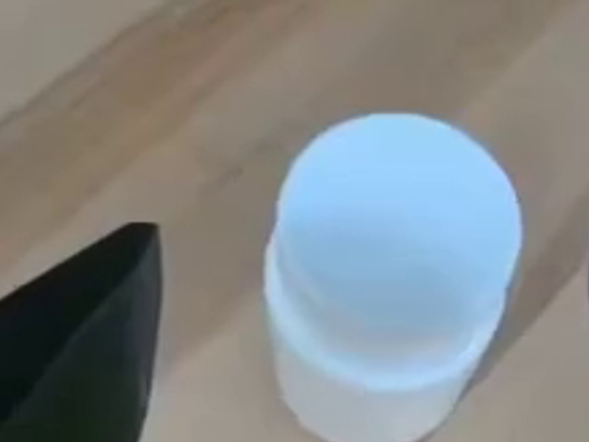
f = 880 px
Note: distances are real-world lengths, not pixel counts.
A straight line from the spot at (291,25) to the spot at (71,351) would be 16.8 cm long.
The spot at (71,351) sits 7.5 cm from the camera.
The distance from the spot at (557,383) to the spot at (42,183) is 12.4 cm.
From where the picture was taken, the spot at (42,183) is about 20.9 cm away.
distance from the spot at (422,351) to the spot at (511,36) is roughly 12.5 cm
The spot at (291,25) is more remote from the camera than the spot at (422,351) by 10.1 cm.
